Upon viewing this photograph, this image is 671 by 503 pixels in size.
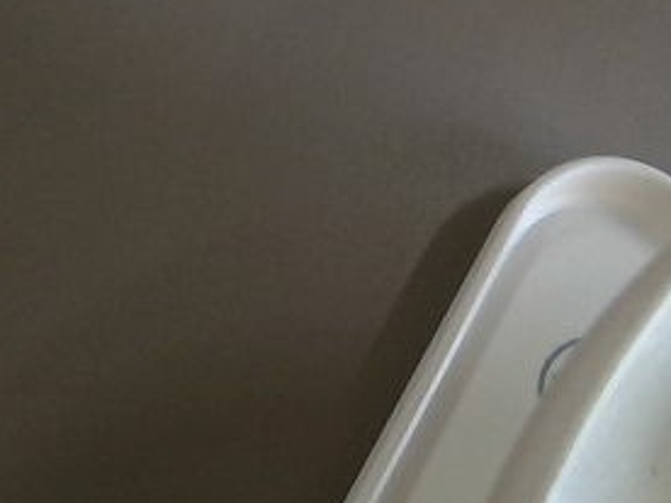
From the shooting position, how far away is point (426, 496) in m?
0.24

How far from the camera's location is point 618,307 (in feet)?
0.58

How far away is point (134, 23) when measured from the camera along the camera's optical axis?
241 millimetres

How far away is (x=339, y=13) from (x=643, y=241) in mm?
94

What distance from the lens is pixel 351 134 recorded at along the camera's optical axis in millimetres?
257

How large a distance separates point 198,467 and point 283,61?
0.09 m

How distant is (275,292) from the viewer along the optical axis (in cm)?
24.3

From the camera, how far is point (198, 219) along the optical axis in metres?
0.24

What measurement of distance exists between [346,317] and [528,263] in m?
0.05

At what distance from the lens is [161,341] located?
231 mm

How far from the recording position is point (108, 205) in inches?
9.10

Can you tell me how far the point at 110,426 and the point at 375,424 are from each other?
5.8 centimetres

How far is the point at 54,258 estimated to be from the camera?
22.5 cm

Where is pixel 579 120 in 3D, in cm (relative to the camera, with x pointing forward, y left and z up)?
(28.4, -6.1, 3.3)

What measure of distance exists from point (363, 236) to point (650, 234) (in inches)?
3.02

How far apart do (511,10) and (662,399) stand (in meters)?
0.13

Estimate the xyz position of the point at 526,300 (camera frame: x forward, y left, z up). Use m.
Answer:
(0.262, -0.044, -0.011)

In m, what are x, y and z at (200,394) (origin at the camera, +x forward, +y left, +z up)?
(0.232, 0.028, -0.030)
